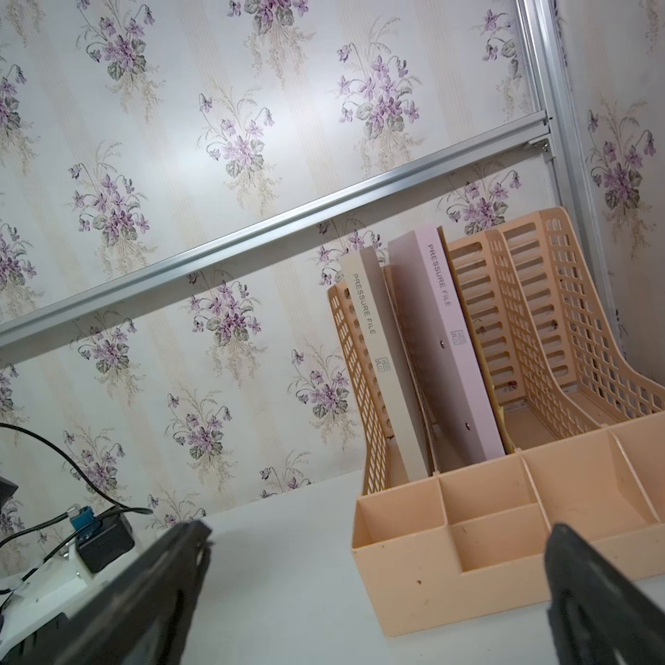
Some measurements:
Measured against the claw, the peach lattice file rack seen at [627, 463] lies right.
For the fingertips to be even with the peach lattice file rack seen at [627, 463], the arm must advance 173 mm.
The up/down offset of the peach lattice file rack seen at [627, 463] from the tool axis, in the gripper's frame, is 145 mm down.
